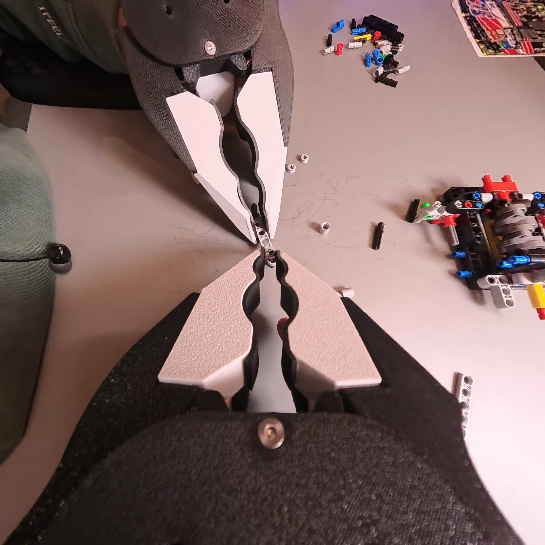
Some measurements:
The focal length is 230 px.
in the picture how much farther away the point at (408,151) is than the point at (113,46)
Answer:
4.7 centimeters
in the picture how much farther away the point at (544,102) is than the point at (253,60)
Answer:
11.5 centimeters
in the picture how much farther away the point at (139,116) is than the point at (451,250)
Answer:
4.0 centimeters
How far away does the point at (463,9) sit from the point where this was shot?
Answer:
30.0 centimeters
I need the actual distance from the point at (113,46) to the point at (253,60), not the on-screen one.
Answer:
12.7 centimeters
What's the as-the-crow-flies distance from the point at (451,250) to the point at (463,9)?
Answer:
36.3 centimeters
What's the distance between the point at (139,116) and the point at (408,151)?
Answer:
26.6 centimeters
